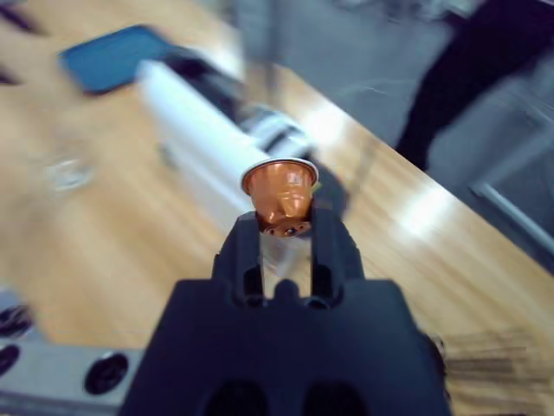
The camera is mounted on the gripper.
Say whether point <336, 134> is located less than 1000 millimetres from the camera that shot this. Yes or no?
yes
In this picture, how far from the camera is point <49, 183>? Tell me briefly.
In camera coordinates, point <49, 183> has a depth of 417 millimetres.
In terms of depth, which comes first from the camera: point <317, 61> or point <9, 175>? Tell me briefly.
Between point <9, 175> and point <317, 61>, the nearer to the camera turns out to be point <9, 175>.
